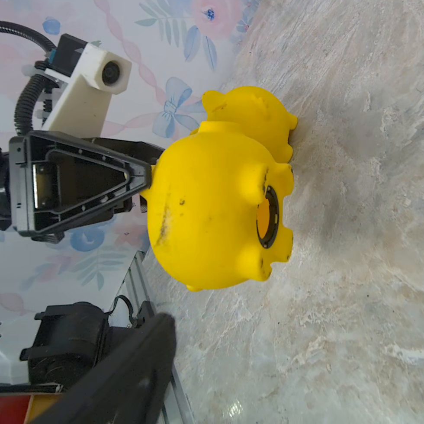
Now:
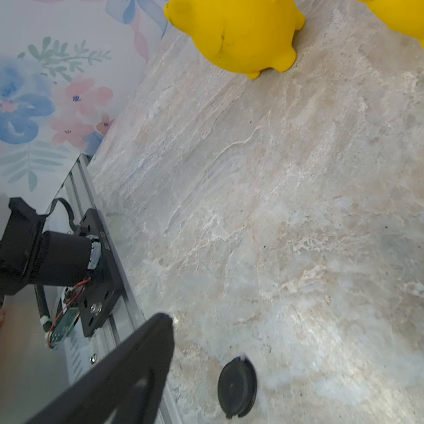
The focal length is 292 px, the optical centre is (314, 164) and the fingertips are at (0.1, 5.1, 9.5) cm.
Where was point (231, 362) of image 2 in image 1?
out of view
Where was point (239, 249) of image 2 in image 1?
[259, 327]
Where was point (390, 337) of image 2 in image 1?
[378, 399]
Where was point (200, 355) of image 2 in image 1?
out of view
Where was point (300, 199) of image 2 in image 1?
[303, 276]
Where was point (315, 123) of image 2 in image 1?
[310, 208]
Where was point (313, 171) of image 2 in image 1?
[311, 250]
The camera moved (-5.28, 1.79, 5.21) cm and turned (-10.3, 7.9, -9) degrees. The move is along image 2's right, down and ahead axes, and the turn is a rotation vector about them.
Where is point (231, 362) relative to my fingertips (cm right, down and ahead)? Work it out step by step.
In image 1: out of view, so can't triangulate
Depth ≈ 22.5 cm
Right of the camera ≈ -6.3 cm
Down from the camera ≈ 14.3 cm
From the fingertips = (right, down, depth) − fingertips = (-6.3, 14.3, 22.5) − (0.1, 5.1, 9.5) = (-6.4, 9.2, 13.0) cm
Is that point where the fingertips would close? no
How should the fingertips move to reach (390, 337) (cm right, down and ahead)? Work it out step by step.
In image 1: (378, 399)
Lens distortion: small
Without the rotation = (378, 399) rotated by (10.3, -7.9, 9) degrees = (303, 324)
Disparity in x = 303 − 390 = -87 px
Pixels from centre = 303 − 314 = -11 px
Depth = (focal length × move right − pixels from centre × move ahead) ÷ disparity = (292 × (-5.28) − (-11) × 5.21) ÷ (-87) = (-1541.76 − (-57.31)) ÷ (-87) = -1484.45 ÷ (-87) = 17.1 cm
Right of the camera ≈ 4.5 cm
Down from the camera ≈ 9.5 cm
From the fingertips = (right, down, depth) − fingertips = (4.5, 9.5, 17.1) − (0.1, 5.1, 9.5) = (4.4, 4.4, 7.6) cm
Is that point where the fingertips would close? no
